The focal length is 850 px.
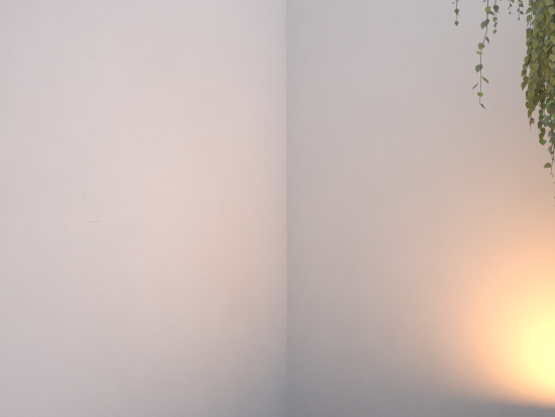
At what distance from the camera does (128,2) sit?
12.1 ft

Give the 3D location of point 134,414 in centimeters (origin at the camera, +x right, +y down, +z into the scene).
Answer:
(-56, 84, 367)

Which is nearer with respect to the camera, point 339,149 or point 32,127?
point 32,127

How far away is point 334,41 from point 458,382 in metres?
1.80

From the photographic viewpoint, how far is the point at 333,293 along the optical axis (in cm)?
445

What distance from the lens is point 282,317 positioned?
4.56 meters

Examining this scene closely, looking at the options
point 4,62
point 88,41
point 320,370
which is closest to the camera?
point 4,62

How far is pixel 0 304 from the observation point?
3.18 metres

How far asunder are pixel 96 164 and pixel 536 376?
209cm

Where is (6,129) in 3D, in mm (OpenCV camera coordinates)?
(-850, -236, 3221)

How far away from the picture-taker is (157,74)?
382 cm

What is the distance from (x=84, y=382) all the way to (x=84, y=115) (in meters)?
0.98

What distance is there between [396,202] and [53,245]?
1.60 metres

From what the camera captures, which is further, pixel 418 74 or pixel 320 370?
pixel 320 370

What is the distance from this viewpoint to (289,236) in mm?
4587

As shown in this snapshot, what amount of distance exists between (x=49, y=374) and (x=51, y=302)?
0.26 m

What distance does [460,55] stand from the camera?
4080 millimetres

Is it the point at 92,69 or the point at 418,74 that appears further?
the point at 418,74

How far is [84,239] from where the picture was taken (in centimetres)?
348

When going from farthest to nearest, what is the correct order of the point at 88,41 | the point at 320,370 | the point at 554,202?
the point at 320,370, the point at 554,202, the point at 88,41

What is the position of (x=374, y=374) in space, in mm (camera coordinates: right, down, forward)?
(476, 833, 4321)

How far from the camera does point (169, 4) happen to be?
12.7 feet

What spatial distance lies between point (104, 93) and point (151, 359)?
1065mm
